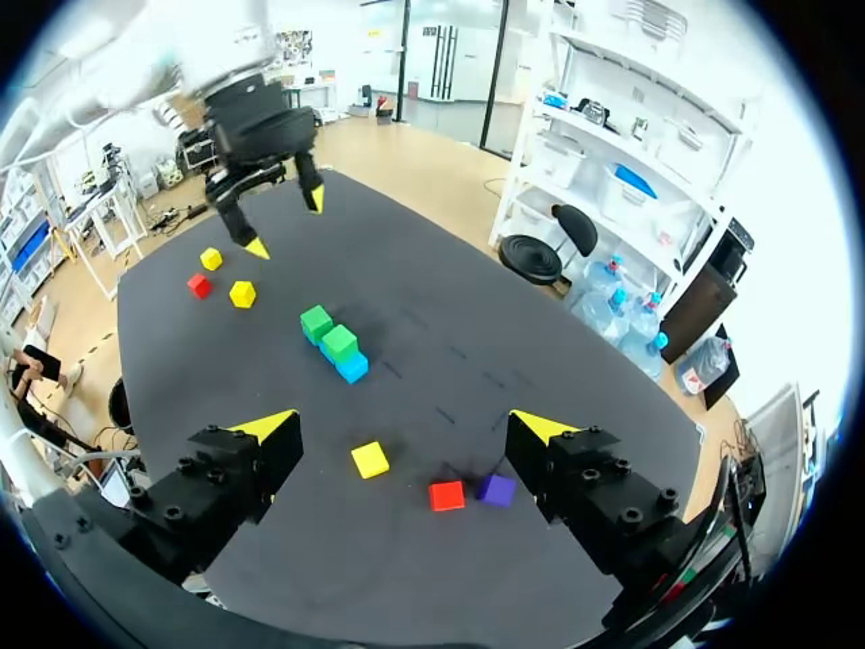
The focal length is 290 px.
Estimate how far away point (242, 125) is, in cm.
16.9
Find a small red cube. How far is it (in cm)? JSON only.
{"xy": [446, 494], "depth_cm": 24.6}
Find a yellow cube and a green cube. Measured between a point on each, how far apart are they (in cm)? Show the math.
Yellow cube: pixel (371, 460), depth: about 26.3 cm
Green cube: pixel (341, 344), depth: about 31.6 cm
Difference across the image: about 12.2 cm
Depth difference = 31.6 - 26.3 = 5.3 cm
Distance = sqrt(difference across the image^2 + depth difference^2) = sqrt(12.2^2 + 5.3^2) = 13.3 cm
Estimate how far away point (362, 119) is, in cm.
364.2
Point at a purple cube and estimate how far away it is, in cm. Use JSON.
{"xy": [496, 490], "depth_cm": 24.9}
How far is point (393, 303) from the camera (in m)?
0.44
